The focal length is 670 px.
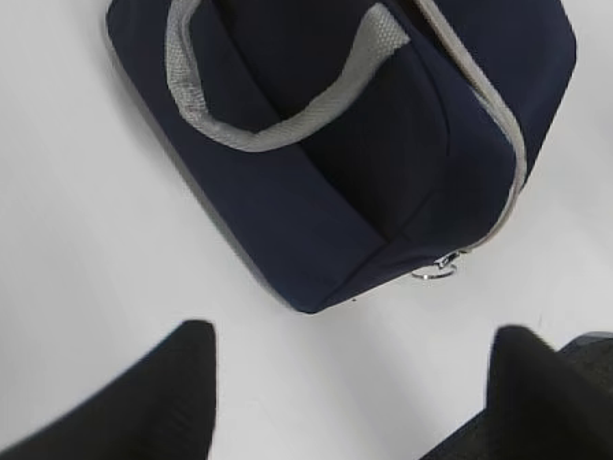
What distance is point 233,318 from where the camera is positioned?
428 millimetres

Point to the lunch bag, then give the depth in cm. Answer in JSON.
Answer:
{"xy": [360, 84], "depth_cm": 28.0}

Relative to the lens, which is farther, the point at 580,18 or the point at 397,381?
the point at 580,18

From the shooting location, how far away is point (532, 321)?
475 mm

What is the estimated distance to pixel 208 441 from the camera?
0.385 feet

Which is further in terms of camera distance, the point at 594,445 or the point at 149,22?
the point at 149,22

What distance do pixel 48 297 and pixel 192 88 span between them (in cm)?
15.6

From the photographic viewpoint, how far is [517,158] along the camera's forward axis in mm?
299

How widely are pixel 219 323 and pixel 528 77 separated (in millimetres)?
234

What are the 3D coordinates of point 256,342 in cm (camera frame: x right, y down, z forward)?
(-3.1, 7.0, 42.6)

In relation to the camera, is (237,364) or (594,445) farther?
(237,364)

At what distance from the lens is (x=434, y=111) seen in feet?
0.89

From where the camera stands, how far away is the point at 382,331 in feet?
1.47

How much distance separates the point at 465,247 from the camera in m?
0.34

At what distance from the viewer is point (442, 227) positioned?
31.7 cm

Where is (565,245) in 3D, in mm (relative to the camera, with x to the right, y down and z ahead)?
(198, 12, 504)

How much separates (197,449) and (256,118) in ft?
0.85

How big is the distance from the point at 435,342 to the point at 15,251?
27.0cm
